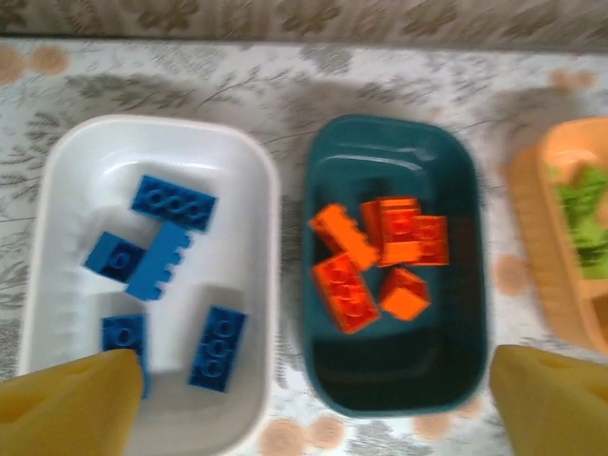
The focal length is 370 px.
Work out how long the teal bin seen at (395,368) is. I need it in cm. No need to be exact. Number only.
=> 24
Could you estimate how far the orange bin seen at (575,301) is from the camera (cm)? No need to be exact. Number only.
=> 35
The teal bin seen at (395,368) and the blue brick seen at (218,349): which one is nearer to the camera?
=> blue brick
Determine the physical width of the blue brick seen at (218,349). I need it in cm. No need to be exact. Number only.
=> 3
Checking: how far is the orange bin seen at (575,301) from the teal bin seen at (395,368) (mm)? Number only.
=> 181
